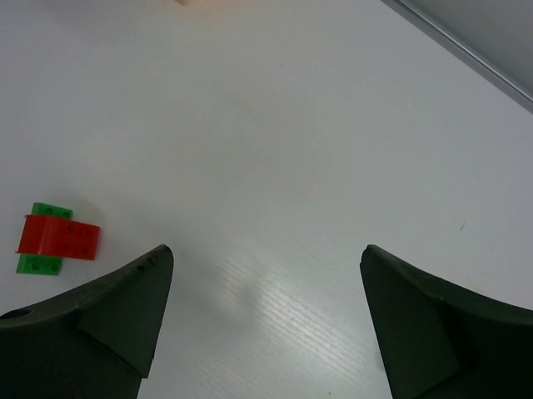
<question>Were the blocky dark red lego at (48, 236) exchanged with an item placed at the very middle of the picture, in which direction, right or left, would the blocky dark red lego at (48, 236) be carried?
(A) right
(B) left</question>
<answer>(A)</answer>
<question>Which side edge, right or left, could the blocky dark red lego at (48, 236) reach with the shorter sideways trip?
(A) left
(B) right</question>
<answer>(A)</answer>
